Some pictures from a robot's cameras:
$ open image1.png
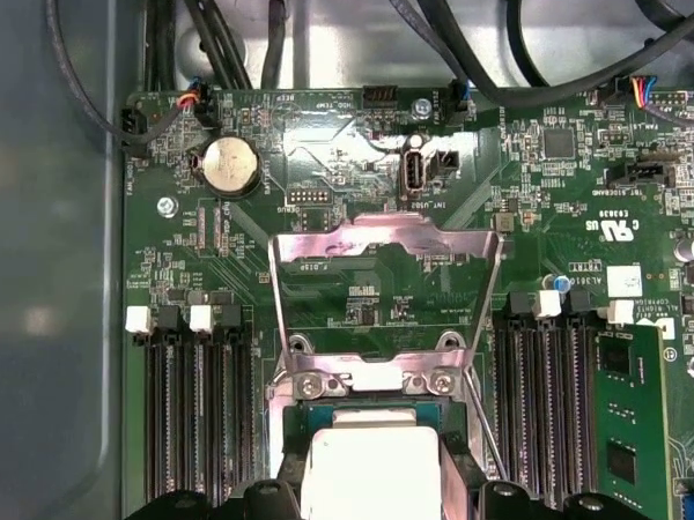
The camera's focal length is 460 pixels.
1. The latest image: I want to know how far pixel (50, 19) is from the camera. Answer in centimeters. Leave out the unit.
12.8
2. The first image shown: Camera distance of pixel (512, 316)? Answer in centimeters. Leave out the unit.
15.2
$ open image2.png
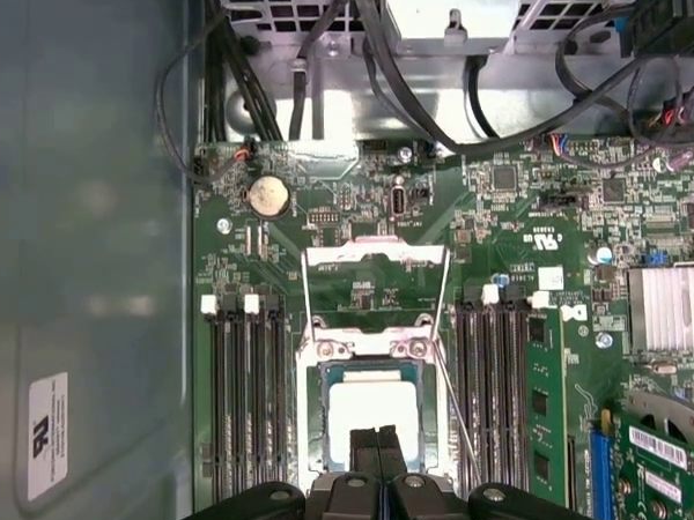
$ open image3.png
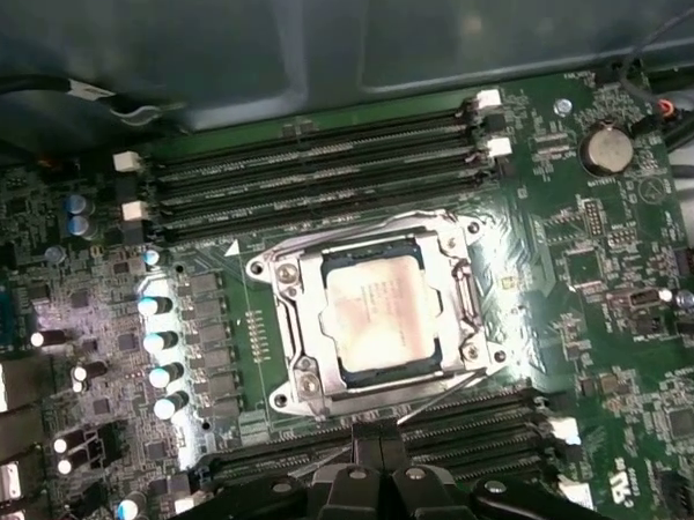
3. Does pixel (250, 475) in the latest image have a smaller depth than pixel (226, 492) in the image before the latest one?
Yep.
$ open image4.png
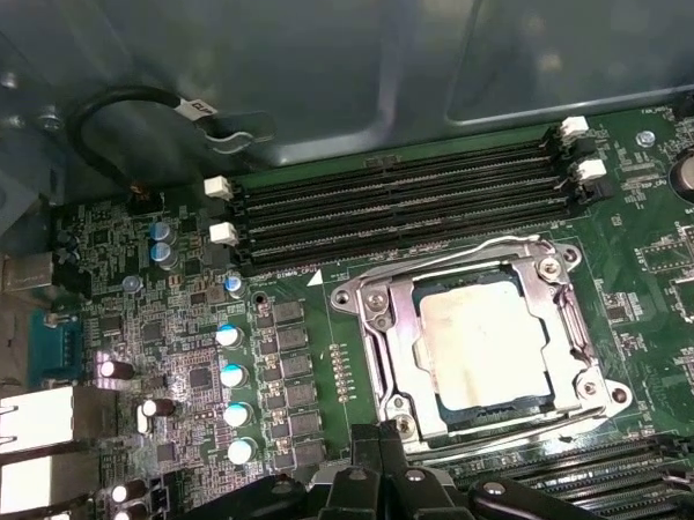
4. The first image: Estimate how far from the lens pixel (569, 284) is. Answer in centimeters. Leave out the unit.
16.0
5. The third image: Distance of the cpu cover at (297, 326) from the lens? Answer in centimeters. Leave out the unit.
18.8
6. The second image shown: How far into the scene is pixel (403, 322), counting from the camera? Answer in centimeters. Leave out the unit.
23.5
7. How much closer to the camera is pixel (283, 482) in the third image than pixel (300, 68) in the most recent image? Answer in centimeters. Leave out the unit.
5.0
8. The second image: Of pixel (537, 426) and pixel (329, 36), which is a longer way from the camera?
pixel (329, 36)
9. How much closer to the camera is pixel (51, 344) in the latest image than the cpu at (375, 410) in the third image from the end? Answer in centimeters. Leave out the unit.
5.3
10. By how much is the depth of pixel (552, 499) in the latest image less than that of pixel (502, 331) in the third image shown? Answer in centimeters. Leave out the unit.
9.7
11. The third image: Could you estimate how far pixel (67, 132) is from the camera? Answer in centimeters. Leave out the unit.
17.7
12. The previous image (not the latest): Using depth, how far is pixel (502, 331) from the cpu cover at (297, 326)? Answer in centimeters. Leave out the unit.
8.7
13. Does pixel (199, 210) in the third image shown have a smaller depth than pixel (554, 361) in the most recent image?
Nope.
